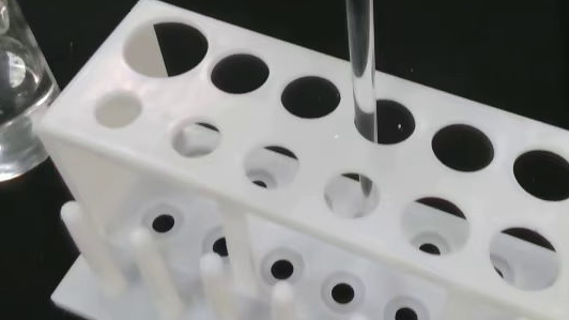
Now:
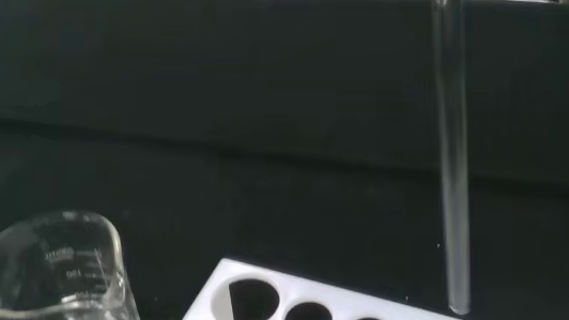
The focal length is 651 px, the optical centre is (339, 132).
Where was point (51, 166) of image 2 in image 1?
out of view
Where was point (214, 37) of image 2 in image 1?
out of view
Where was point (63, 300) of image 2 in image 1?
out of view
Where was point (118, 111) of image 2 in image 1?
out of view
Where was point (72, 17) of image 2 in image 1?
out of view
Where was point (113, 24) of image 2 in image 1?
out of view
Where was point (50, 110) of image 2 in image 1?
out of view
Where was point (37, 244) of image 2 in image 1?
out of view
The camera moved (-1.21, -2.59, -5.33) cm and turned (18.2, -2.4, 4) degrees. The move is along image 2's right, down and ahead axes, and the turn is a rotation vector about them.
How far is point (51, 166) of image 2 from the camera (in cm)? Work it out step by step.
In image 1: out of view, so can't triangulate
Depth by eye: about 52.0 cm
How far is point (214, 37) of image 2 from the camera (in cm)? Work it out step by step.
In image 1: out of view, so can't triangulate
Depth by eye: about 69.1 cm
